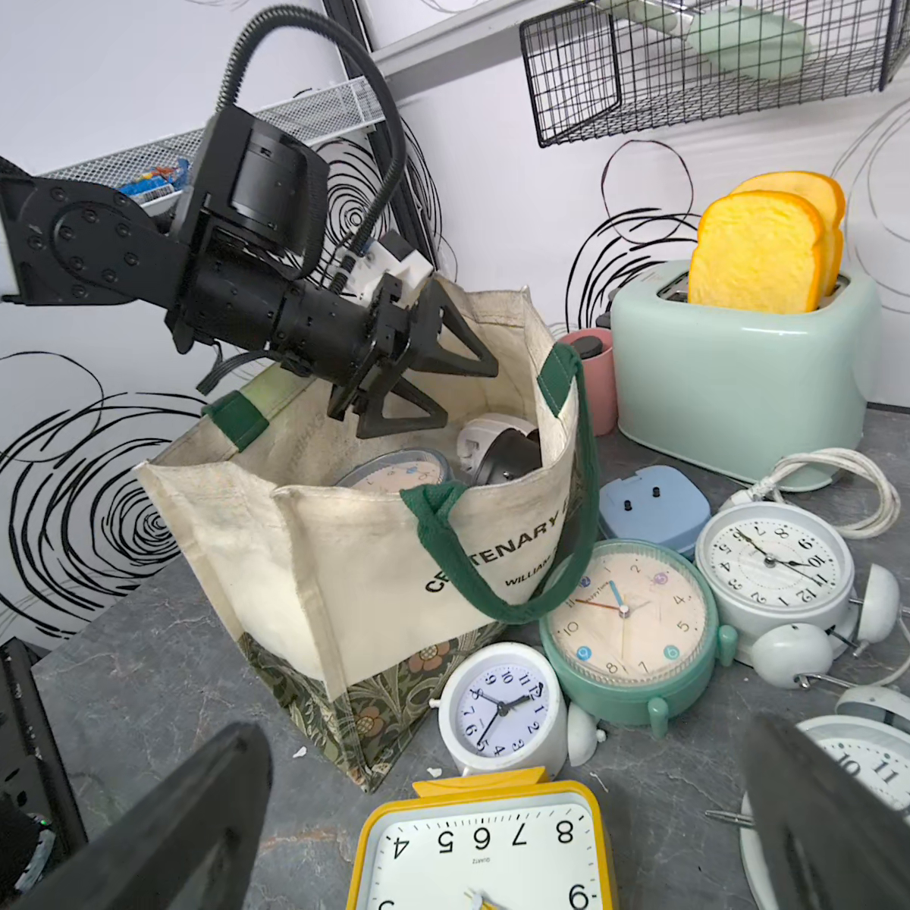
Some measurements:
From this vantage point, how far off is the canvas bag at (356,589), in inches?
Looks like 12 in.
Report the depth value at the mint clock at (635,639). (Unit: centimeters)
35 cm or so.
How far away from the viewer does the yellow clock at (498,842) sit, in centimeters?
About 30 cm.
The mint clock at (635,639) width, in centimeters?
Best guess: 13 cm.
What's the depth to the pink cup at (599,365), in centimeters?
Maybe 56 cm.
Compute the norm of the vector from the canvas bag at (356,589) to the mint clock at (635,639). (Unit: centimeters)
roughly 19 cm
